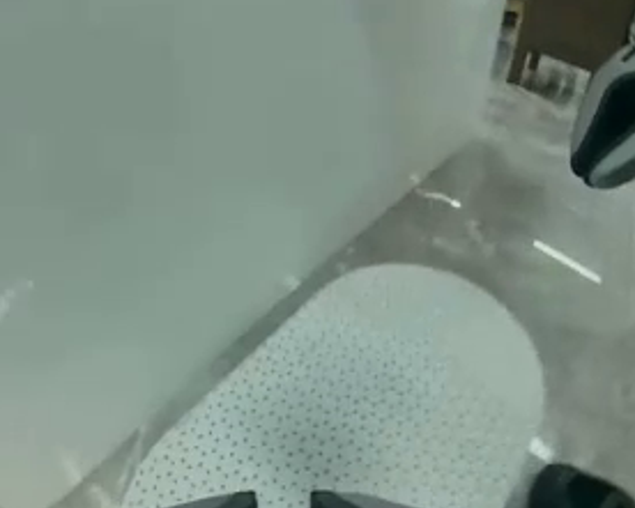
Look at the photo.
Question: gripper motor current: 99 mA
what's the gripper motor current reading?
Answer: the gripper motor current is 99 mA.

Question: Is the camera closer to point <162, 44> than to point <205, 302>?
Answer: yes

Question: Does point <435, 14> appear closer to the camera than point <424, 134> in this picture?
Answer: yes

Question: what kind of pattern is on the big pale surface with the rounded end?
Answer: small dark dots

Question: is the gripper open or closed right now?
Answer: it's open, with a gap between the two dark tips.

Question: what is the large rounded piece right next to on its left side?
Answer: a plain pale wall or panel

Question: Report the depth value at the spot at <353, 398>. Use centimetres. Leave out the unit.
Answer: 42.6

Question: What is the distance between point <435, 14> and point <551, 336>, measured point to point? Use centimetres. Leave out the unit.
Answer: 56.7

